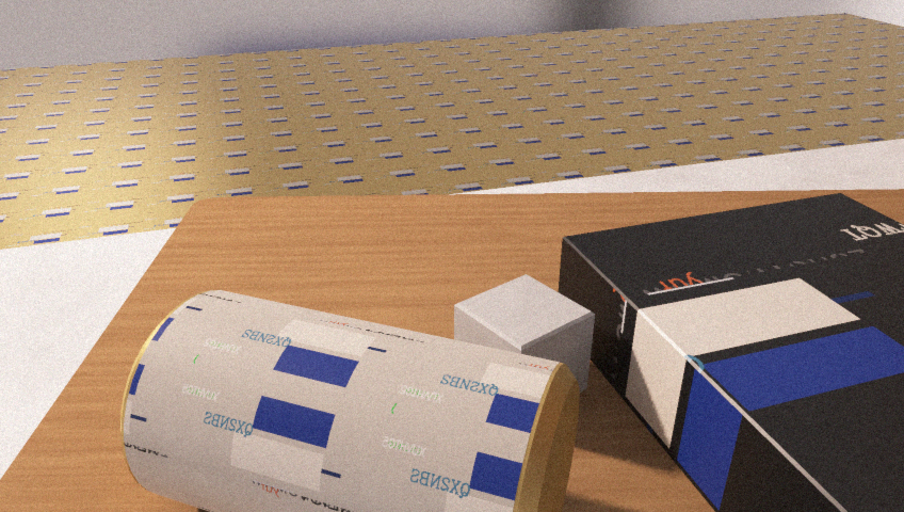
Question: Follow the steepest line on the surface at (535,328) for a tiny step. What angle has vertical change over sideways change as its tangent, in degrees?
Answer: 0°

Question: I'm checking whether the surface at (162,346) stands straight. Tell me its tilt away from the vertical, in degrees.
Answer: 62°

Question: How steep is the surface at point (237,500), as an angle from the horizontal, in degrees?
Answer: 86°

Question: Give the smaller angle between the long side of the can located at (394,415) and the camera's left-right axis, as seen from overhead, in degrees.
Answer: 20°

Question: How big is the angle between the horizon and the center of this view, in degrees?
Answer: 29°

